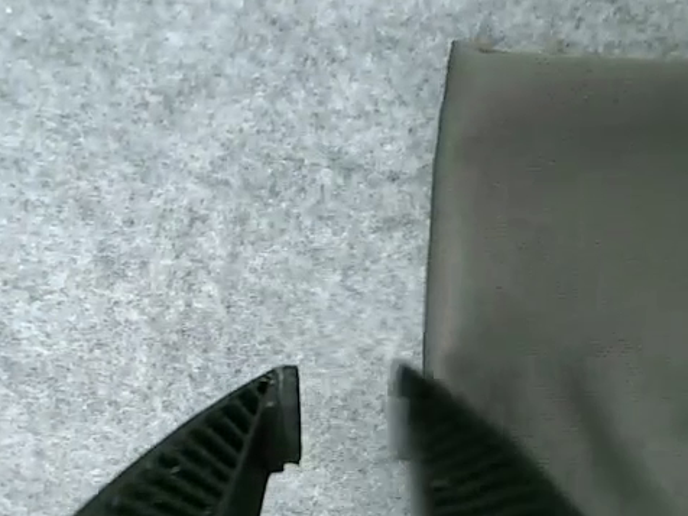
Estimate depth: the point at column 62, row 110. I'd say 6.9 in.
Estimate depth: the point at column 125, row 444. I'd say 8.4 in.
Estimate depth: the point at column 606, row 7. I'd say 6.7 in.
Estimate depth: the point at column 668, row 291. I'd say 7.9 in.
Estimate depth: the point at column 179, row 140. I'd say 7.0 in.
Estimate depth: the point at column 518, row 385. I'd say 8.0 in.
